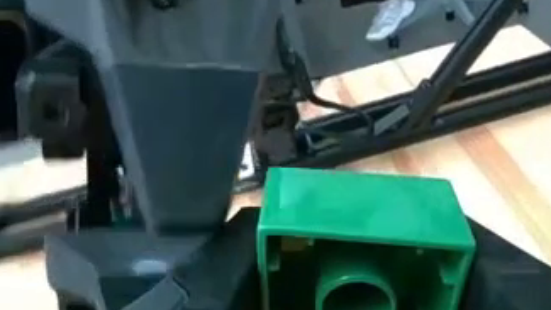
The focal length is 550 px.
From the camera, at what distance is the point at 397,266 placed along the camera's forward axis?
0.09m

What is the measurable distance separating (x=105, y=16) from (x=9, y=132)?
0.08m

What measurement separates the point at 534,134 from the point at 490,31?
0.12 metres

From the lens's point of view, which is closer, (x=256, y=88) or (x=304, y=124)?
(x=256, y=88)

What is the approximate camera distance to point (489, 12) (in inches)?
20.25

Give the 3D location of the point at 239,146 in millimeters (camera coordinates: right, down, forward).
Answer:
(-6, -2, 102)

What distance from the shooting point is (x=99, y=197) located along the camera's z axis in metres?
0.17

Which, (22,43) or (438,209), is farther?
(22,43)

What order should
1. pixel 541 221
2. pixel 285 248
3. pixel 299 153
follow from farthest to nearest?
pixel 299 153, pixel 541 221, pixel 285 248

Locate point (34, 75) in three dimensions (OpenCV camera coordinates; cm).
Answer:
(-6.6, -2.2, 15.3)

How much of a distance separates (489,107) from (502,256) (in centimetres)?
54.5

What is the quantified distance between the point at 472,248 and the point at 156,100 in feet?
0.20

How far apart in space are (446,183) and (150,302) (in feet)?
0.18

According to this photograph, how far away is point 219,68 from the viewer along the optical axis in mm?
109

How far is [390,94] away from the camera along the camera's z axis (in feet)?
2.22

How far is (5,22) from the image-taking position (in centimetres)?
15.8

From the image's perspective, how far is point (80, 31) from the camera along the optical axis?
12.0 centimetres

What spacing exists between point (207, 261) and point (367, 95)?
627 millimetres

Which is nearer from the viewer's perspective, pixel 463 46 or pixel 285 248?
pixel 285 248

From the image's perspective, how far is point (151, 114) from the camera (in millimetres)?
102

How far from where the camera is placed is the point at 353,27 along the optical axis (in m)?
2.66

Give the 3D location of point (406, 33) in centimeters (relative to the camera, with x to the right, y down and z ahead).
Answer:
(61.1, -57.1, 252.4)

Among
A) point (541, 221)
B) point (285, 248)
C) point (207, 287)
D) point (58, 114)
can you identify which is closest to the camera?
point (207, 287)
